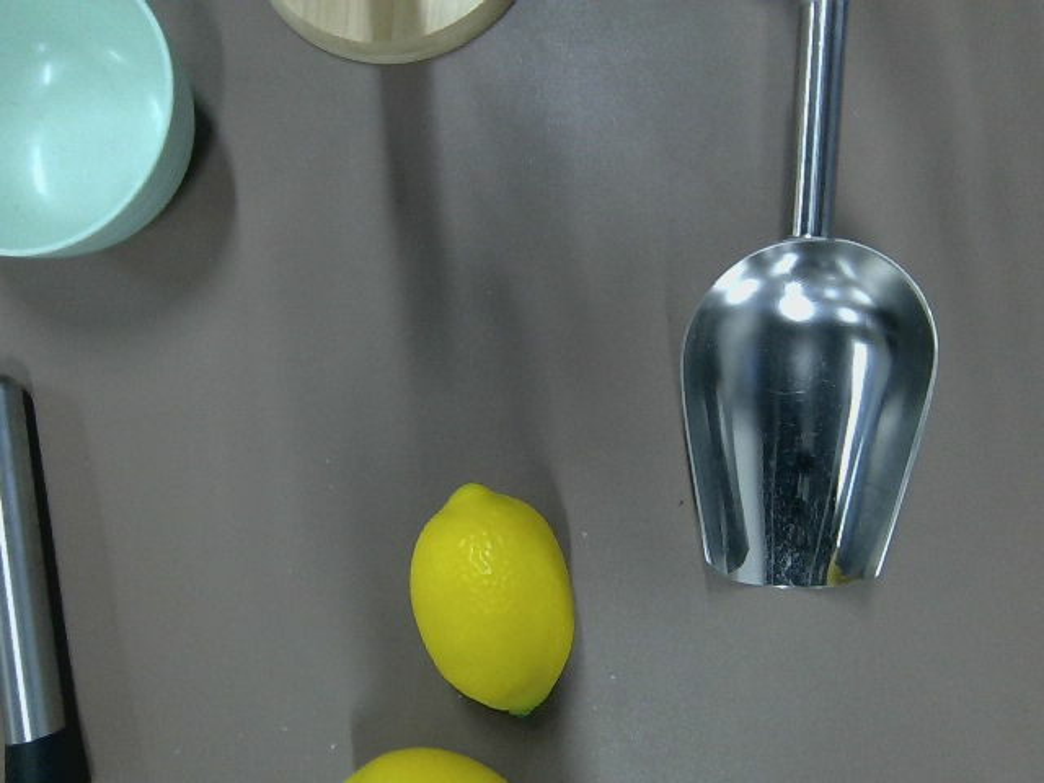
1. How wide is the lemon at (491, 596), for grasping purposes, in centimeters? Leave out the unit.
7.0
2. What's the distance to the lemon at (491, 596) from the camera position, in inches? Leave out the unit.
11.2
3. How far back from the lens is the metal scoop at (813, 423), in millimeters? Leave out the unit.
306
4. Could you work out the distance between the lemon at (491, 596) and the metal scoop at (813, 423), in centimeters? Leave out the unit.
14.6
